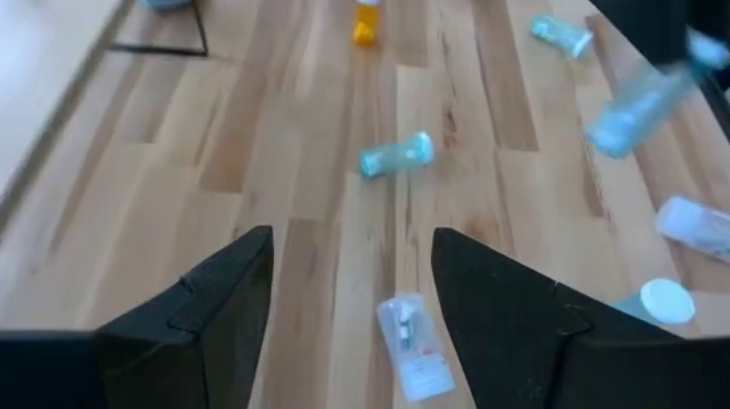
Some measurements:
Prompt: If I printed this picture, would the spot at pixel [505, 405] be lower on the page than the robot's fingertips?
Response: yes

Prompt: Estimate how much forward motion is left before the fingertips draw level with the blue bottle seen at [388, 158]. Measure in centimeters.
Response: 26.1

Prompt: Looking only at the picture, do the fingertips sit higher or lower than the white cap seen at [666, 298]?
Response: higher

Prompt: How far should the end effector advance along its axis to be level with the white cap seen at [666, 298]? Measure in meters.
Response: 0.124

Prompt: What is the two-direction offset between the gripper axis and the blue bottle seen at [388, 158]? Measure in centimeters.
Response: 4.7 right, then 6.0 down

